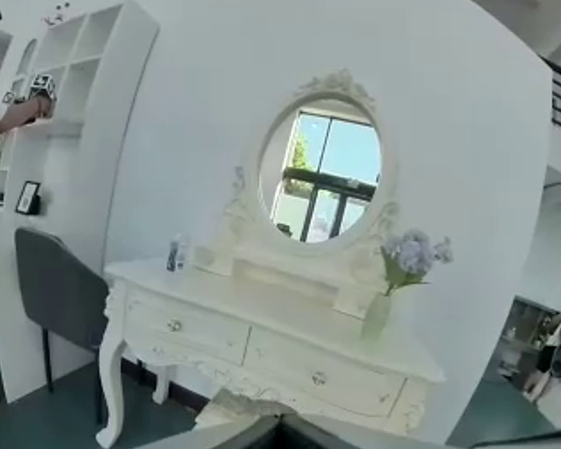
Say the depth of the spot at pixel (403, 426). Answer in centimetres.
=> 50.7cm
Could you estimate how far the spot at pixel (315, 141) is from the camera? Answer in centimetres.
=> 106.9cm
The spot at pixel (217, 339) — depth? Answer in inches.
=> 25.1in
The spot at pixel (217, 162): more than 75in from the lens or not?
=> nope
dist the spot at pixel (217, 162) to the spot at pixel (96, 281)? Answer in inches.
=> 26.3in
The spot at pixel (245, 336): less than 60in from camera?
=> yep
